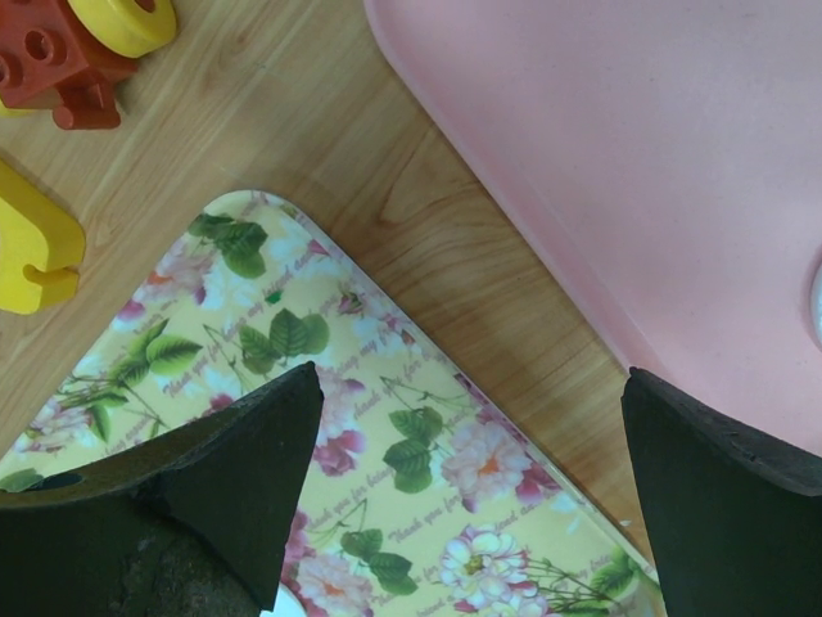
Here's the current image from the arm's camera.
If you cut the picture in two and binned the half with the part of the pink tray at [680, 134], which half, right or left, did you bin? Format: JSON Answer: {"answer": "right"}
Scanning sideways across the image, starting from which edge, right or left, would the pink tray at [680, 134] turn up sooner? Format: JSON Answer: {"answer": "right"}
